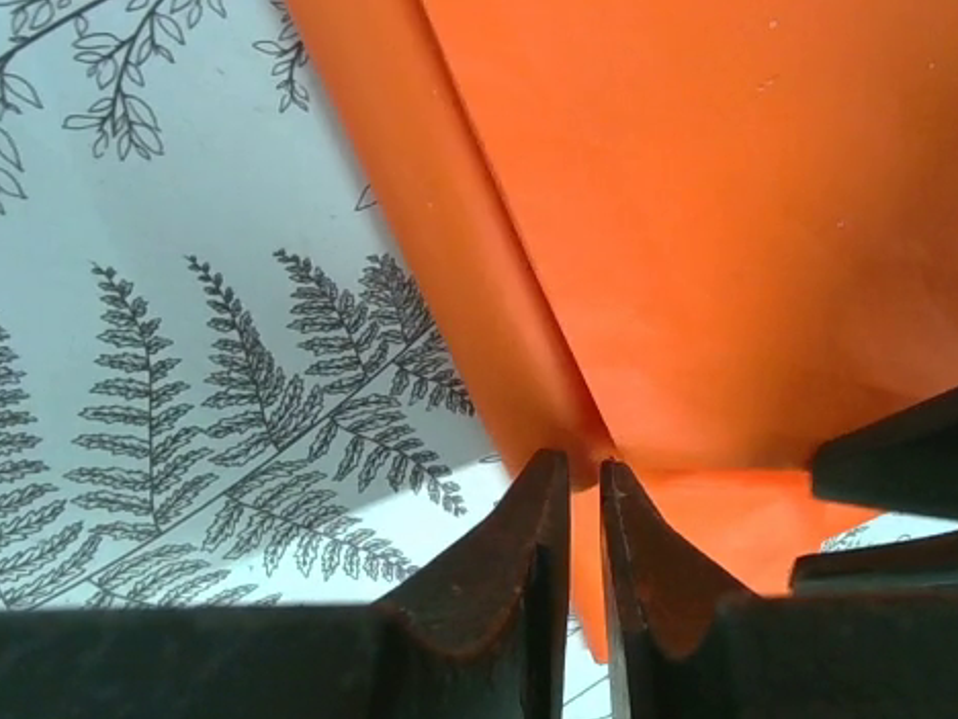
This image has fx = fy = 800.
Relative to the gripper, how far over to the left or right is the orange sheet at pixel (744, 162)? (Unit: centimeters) 2.9 cm to the right or so.
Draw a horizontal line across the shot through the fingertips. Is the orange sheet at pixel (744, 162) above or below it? In the shot, the orange sheet at pixel (744, 162) is above the fingertips.
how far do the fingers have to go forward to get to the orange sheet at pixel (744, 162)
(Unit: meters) Around 0.043 m to go.
